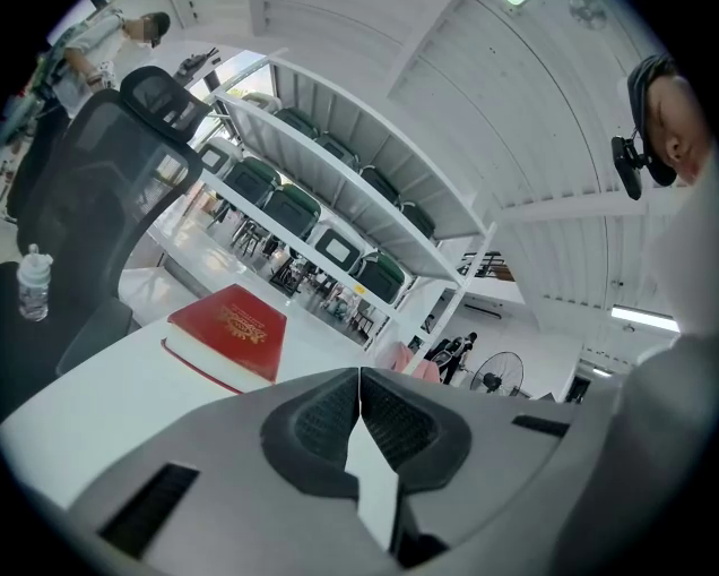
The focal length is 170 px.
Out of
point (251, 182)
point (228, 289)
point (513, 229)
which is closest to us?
point (228, 289)

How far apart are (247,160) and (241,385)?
1.151 meters

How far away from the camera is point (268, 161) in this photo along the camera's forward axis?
3.711 feet

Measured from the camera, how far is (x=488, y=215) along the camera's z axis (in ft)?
5.751

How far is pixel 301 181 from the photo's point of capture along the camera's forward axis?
1228mm

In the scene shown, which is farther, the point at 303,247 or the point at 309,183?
the point at 309,183

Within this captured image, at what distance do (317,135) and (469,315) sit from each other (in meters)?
5.458

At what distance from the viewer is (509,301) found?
312.5 cm

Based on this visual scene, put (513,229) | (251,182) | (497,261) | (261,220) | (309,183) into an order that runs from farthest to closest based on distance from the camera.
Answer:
(497,261)
(513,229)
(309,183)
(251,182)
(261,220)

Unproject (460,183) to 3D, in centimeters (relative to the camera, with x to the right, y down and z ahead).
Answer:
(113.5, -116.4, 157.6)

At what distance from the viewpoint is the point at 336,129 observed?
3.315 feet

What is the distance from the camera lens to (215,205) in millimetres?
3966

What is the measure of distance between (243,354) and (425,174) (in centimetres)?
131.3

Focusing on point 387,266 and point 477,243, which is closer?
point 387,266

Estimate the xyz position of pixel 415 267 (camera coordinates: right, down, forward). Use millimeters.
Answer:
(488, -177, 1445)

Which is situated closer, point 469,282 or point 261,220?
point 261,220

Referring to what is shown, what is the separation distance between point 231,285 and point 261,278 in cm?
106.9

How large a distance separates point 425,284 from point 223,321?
149.3 centimetres

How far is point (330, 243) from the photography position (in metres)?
0.924

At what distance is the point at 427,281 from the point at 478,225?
0.628m

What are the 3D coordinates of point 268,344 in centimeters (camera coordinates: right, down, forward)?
(-17.1, 10.7, 29.1)

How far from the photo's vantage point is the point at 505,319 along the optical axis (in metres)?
3.702

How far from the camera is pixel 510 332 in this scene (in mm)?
3431
